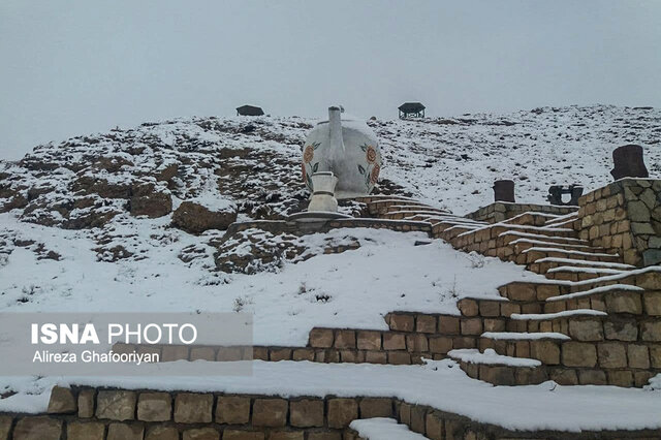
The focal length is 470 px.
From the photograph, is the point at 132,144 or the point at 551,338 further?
the point at 132,144

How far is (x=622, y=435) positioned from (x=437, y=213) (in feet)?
36.8

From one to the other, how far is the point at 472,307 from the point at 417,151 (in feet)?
86.8

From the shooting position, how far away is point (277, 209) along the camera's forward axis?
1759cm

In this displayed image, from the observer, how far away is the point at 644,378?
4.76 meters

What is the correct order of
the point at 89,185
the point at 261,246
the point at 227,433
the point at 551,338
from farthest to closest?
the point at 89,185, the point at 261,246, the point at 551,338, the point at 227,433

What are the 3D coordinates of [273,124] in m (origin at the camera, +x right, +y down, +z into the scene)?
(-4.01, -6.68, 33.19)

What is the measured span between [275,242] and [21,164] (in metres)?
18.4

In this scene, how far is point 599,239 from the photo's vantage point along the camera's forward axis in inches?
300

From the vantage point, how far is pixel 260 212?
57.0 ft

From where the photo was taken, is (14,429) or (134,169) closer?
(14,429)

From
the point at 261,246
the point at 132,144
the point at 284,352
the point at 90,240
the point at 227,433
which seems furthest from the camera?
the point at 132,144

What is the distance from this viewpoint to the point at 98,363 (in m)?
6.43

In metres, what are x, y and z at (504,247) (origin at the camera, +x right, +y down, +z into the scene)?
(2.98, 0.47, 8.12)

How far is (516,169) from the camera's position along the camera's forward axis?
88.4 ft

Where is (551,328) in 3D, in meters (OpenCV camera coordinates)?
(2.50, 1.24, 5.38)

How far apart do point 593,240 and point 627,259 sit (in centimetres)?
93

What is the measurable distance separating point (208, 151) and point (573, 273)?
829 inches

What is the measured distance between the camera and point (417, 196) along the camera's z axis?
70.5ft

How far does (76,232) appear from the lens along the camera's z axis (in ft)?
52.9

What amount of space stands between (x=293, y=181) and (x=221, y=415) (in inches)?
661

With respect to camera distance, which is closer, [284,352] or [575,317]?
[575,317]

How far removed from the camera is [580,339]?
496cm
